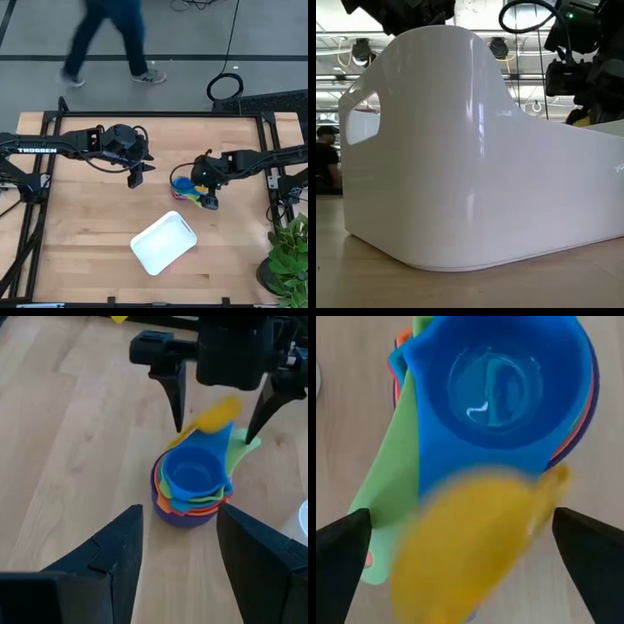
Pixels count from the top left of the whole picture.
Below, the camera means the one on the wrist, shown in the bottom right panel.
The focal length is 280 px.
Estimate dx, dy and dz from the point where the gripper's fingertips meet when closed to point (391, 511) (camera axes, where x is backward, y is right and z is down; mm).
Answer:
(-2, -29, -2)

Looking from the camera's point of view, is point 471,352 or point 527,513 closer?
point 527,513

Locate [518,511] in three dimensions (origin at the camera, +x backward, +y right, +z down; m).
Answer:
(-0.091, 0.015, 0.013)

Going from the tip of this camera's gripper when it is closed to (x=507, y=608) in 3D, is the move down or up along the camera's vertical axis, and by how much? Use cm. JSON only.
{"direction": "down", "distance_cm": 6.3}

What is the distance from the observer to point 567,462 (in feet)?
0.563

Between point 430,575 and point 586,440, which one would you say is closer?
point 430,575

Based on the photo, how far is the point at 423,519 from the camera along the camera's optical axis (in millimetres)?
92

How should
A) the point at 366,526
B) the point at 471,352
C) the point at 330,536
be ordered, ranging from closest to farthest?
the point at 330,536 → the point at 366,526 → the point at 471,352

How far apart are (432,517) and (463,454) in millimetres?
28

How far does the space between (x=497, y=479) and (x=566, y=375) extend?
51mm

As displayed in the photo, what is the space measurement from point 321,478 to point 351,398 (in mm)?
57

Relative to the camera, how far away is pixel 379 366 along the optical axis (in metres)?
0.176

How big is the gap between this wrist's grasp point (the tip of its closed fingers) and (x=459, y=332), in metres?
0.074

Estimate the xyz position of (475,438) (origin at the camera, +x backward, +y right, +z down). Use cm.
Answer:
(-11.0, 0.2, -1.3)

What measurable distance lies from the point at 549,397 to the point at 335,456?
0.135 m

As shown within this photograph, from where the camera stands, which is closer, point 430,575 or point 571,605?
point 430,575

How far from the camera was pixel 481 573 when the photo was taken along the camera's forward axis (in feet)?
0.298

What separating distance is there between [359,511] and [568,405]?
8.8 centimetres

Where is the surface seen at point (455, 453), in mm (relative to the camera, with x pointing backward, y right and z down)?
(-107, -6, -6)

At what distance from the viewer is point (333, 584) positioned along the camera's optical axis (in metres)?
0.071

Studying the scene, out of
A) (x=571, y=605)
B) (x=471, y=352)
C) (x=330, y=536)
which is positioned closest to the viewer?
(x=330, y=536)

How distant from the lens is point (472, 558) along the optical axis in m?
0.090

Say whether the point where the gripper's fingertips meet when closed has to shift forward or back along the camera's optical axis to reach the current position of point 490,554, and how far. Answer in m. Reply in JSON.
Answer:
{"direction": "back", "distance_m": 0.019}

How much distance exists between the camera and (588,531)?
0.090 metres

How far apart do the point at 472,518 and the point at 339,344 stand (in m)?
0.160

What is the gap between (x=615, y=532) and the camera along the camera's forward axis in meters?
0.086

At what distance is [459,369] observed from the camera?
4.63 inches
